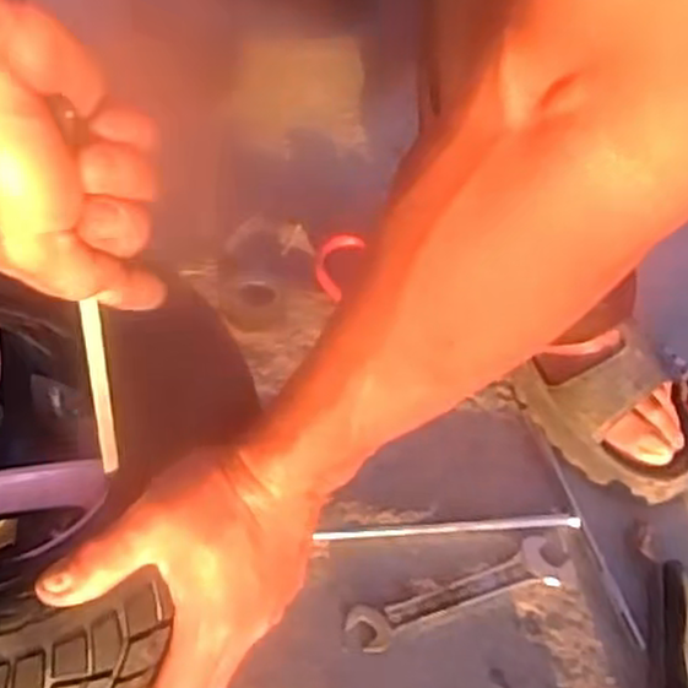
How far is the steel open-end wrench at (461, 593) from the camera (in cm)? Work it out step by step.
Edges: (345, 632), (569, 553)
True size across the line of sight ≈ 14.9 cm
Size in the image = √((569 − 345)² + (632 − 553)²) = 238 px
Focal length ≈ 910 px
Depth = focal length × true size / size in the image = 910 × 14.9 / 238 = 57.0 cm
